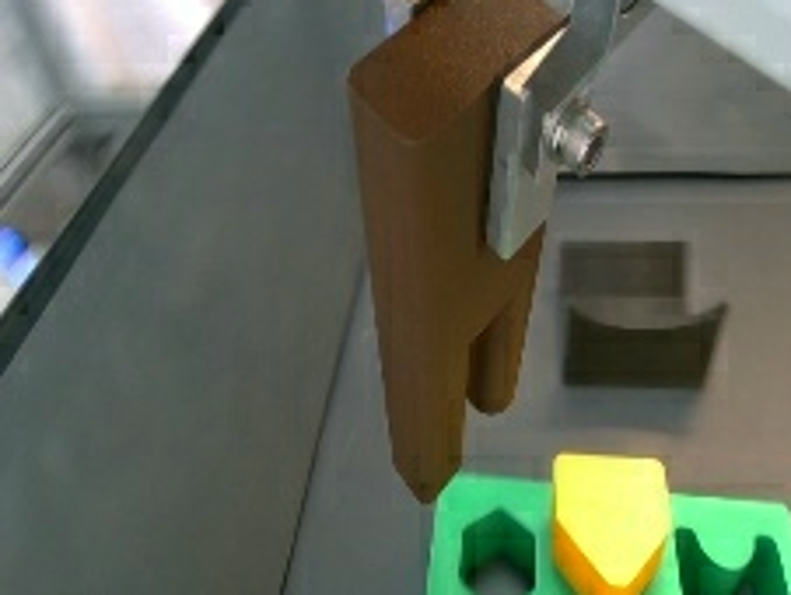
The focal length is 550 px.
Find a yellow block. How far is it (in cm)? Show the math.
Location: (610, 516)
Edge pixels: (554, 539), (663, 539)
Size in pixels = 663 − 554 = 109 px
Physical size ≈ 5.8 cm
Distance = focal length × physical size / size in pixels = 550 × 5.8 / 109 = 29.3 cm
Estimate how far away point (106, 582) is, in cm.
32.2
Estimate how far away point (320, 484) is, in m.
0.450
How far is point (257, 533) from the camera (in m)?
0.399
